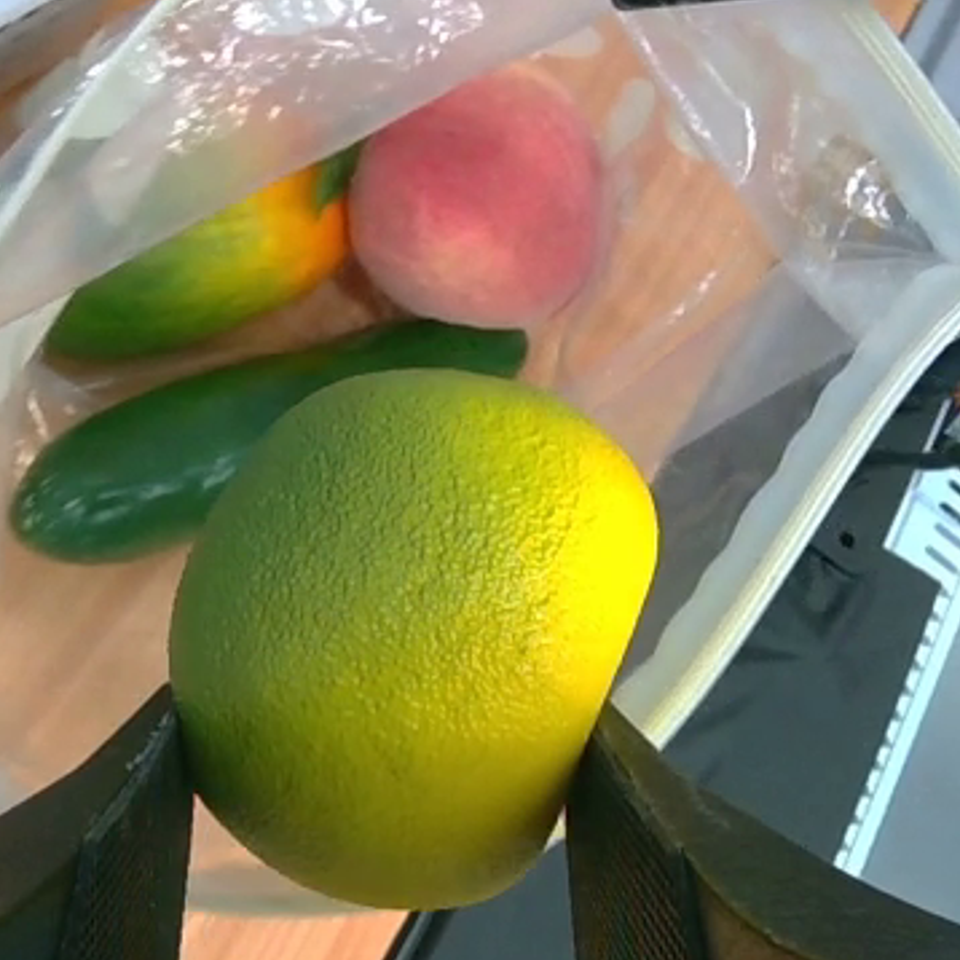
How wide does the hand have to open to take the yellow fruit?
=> ~2.1 in
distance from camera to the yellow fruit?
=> ~4.4 in
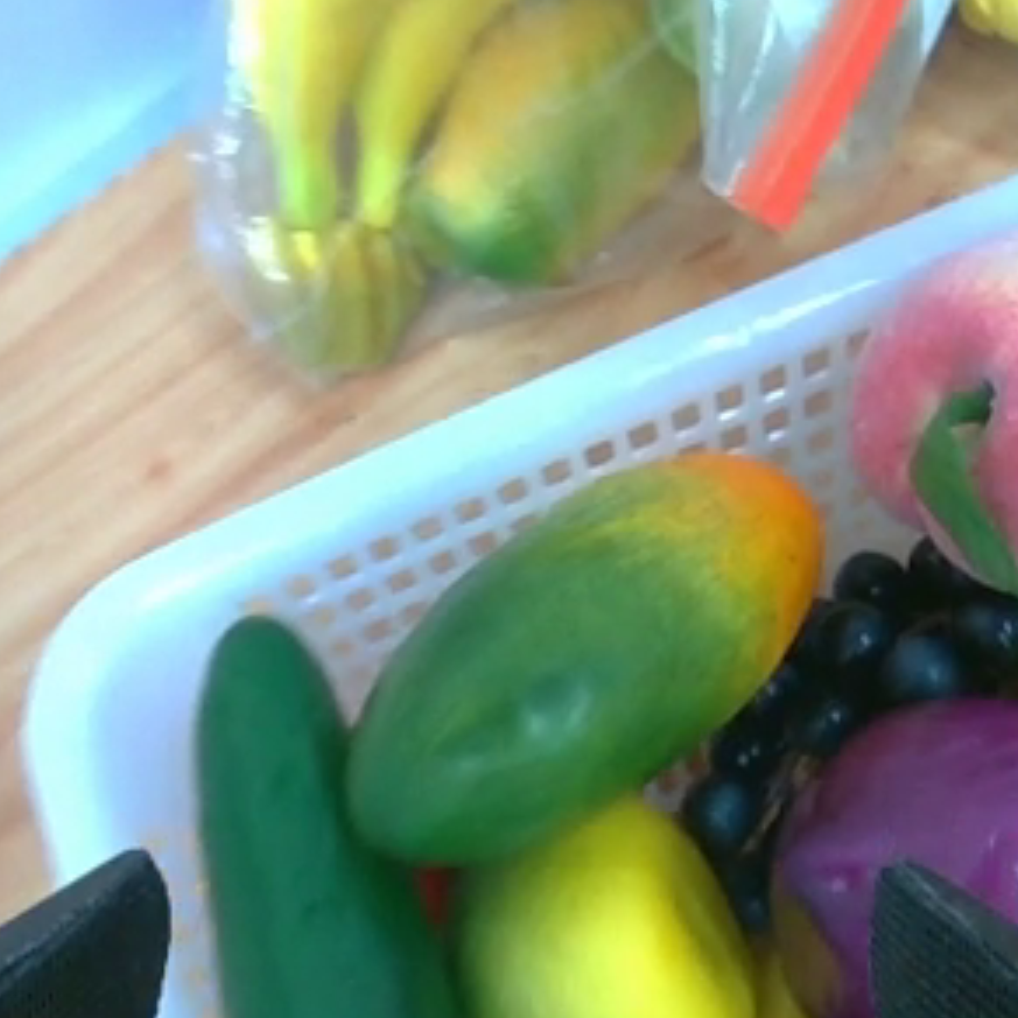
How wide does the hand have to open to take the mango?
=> ~2.1 in
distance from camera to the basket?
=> ~11.4 in
